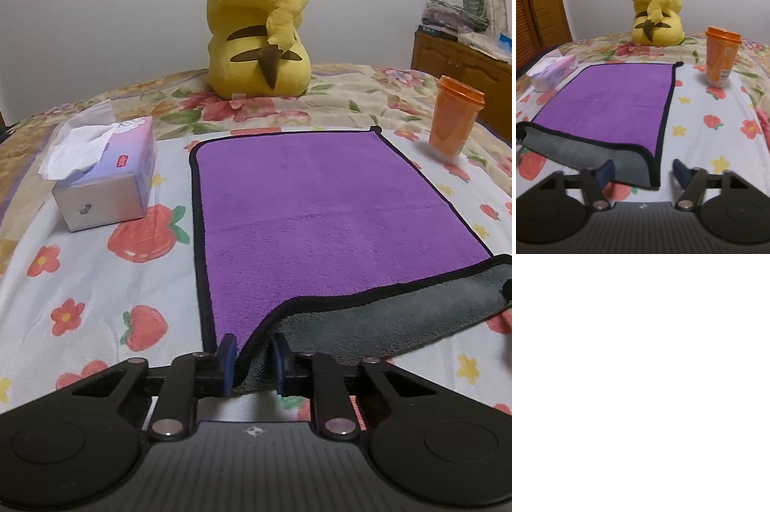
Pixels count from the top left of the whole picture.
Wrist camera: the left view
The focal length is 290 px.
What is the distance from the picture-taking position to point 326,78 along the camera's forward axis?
72.1cm

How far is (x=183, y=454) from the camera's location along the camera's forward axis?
0.048m

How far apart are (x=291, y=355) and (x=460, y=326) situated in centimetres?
16.6

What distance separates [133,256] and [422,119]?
68.1 centimetres

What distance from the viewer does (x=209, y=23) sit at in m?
0.522

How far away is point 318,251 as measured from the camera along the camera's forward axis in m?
0.240

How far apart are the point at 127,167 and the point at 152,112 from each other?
0.422m

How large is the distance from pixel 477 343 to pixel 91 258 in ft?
1.121

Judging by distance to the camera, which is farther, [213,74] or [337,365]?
[213,74]

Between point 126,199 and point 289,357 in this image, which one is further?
point 126,199

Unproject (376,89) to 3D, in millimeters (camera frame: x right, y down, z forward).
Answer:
(343, -482, 691)

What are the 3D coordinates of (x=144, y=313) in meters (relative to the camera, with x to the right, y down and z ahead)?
(-0.082, 0.041, 0.201)

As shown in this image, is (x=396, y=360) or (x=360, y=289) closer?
(x=396, y=360)

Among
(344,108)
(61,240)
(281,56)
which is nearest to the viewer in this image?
(61,240)

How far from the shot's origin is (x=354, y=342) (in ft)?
0.540

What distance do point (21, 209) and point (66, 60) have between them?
1389 millimetres

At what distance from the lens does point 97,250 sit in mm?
245

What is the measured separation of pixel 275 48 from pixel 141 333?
21.90 inches

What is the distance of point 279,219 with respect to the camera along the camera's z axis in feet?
0.872

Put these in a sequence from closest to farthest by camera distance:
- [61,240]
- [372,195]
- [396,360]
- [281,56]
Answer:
[396,360], [61,240], [372,195], [281,56]

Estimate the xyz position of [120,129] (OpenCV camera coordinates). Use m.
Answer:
(-0.157, -0.151, 0.295)

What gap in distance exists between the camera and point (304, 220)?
0.873 feet

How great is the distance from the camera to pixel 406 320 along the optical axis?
17.5 centimetres
